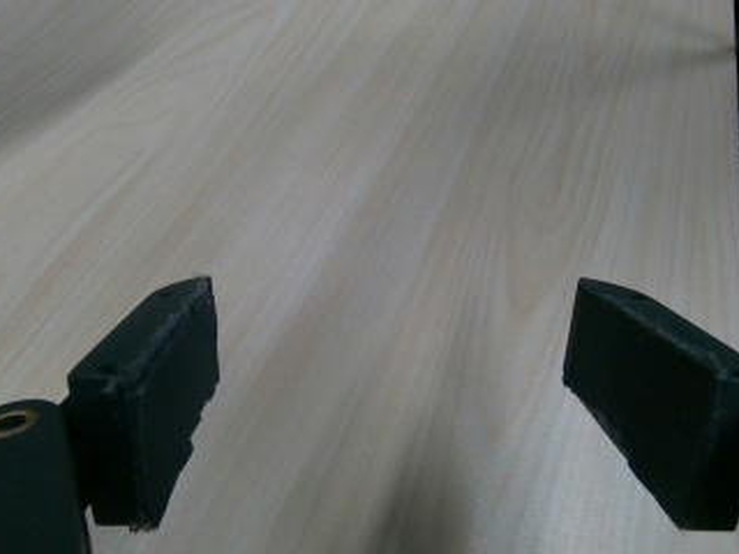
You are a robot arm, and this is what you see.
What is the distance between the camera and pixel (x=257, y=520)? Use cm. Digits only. 12.8
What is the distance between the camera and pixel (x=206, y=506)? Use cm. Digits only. 12.9
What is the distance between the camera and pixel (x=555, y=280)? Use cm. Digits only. 17.6
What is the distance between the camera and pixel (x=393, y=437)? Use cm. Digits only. 14.2
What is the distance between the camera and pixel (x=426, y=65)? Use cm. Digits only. 24.7
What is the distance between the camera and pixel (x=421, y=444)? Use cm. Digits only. 14.1
